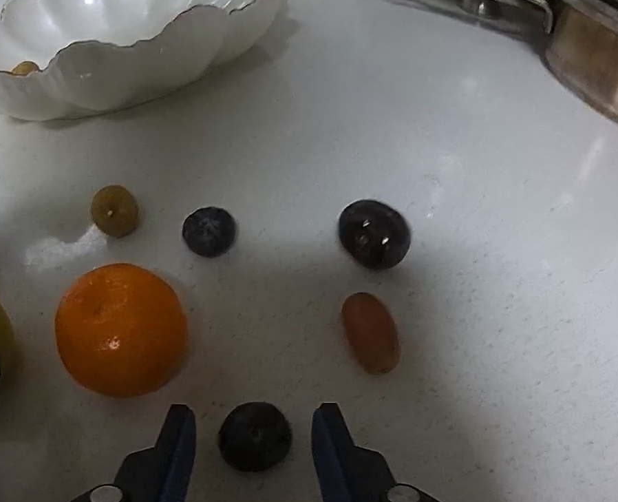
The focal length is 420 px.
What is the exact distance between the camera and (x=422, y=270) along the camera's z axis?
0.573 ft

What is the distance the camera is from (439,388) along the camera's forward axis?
0.141 metres

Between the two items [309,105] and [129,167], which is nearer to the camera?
[129,167]

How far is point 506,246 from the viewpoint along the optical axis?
0.187 m

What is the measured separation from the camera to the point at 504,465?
12.3cm

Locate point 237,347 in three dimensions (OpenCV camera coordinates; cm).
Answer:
(-2.6, 3.5, 14.9)

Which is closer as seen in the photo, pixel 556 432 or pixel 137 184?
pixel 556 432

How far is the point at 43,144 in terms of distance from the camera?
0.235m

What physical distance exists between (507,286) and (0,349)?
0.205 m

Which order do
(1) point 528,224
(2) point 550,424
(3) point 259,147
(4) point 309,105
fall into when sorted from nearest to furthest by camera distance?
(2) point 550,424
(1) point 528,224
(3) point 259,147
(4) point 309,105

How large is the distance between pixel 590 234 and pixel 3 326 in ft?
0.917

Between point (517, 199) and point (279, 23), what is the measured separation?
269mm

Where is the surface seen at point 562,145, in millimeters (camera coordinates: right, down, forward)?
(177, -77, 251)

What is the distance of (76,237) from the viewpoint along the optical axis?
181 millimetres

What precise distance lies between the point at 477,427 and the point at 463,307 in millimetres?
50

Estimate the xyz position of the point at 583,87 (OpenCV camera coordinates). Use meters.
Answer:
(0.244, -0.149, 0.295)

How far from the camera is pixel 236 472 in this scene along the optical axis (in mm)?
120

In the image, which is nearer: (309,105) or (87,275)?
(87,275)

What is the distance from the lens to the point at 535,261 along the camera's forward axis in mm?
182

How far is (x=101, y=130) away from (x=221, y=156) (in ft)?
0.297

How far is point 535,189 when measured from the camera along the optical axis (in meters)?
0.216

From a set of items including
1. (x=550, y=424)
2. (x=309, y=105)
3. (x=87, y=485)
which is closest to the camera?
(x=87, y=485)

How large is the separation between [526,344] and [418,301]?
4.9 cm
